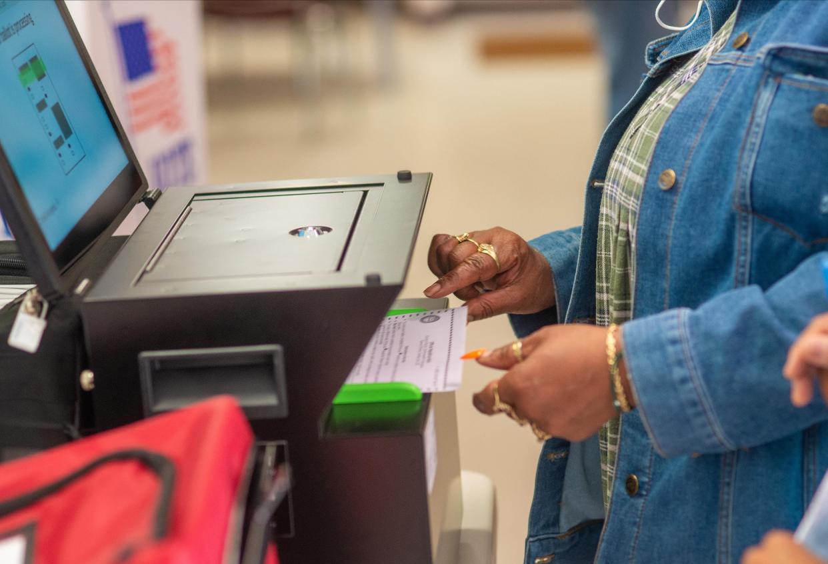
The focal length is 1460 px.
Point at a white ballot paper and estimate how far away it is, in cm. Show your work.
Pixel: (416, 351)
Edge pixels: (351, 370), (465, 337)
Size in pixels = √((465 − 351)² + (370 − 337)²) = 119 px
Physical size ≈ 10.9 cm
Depth = focal length × physical size / size in pixels = 1460 × 10.9 / 119 = 133.7 cm
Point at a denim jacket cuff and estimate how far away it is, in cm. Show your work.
Pixel: (668, 385)
Edge pixels: (649, 317), (690, 452)
Size in pixels = √((690 − 649)² + (452 − 317)²) = 141 px
Physical size ≈ 12.1 cm
Depth = focal length × physical size / size in pixels = 1460 × 12.1 / 141 = 125.3 cm
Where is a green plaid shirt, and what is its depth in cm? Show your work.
Pixel: (625, 211)
Edge pixels: (605, 503), (735, 13)
Size in pixels = √((735 − 605)² + (503 − 13)²) = 507 px
Physical size ≈ 49.3 cm
Depth = focal length × physical size / size in pixels = 1460 × 49.3 / 507 = 142.0 cm
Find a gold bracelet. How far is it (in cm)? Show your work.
Pixel: (616, 372)
Edge pixels: (609, 325), (621, 411)
Size in pixels = √((621 − 609)² + (411 − 325)²) = 87 px
Physical size ≈ 7.5 cm
Depth = focal length × physical size / size in pixels = 1460 × 7.5 / 87 = 125.9 cm
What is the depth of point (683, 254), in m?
1.313
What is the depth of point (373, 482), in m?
1.251
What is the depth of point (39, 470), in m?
1.083
